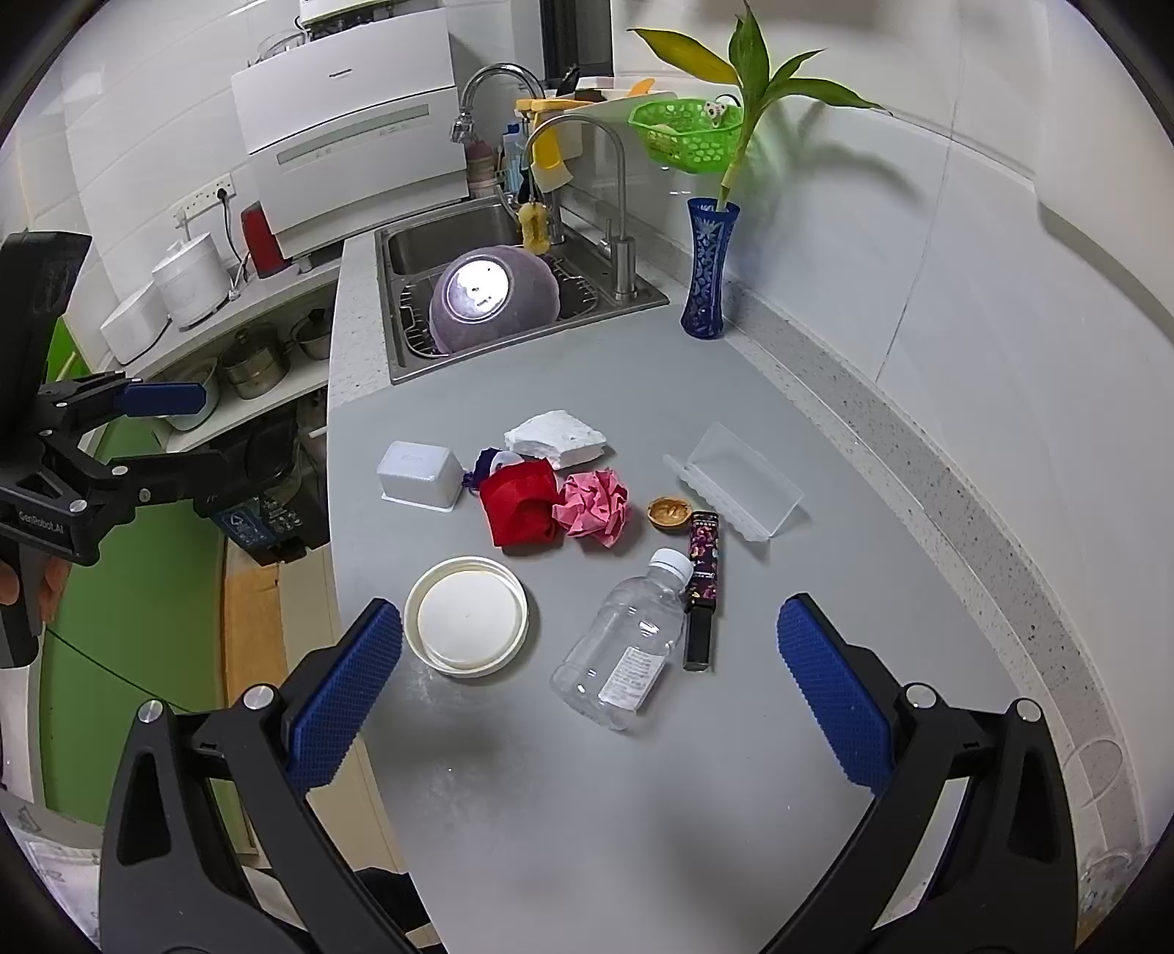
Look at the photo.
The white foam box at (419, 474) has a depth from the camera of 376 mm.
The real width of the white foam box at (419, 474) is roughly 57 mm.
Relative to the camera, the grey counter at (588, 771) sits at a depth of 252 mm.
Of the blue vase at (706, 268) and the purple bowl at (490, 298), the one nearer the lens is the blue vase.
Between the round white lid at (467, 615) and the white foam chunk at (556, 437), the nearer to the camera turns out to be the round white lid.
